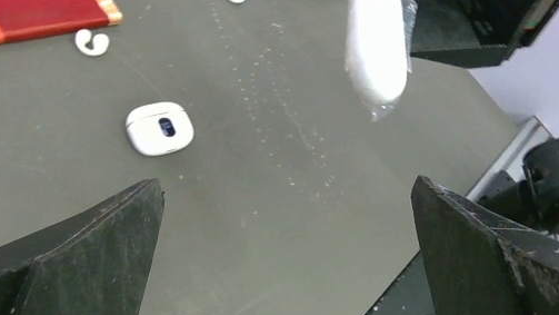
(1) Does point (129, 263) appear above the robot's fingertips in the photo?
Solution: no
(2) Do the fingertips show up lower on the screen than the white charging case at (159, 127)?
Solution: yes
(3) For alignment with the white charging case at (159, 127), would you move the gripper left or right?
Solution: left
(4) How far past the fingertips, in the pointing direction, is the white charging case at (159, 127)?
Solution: approx. 6.1 inches
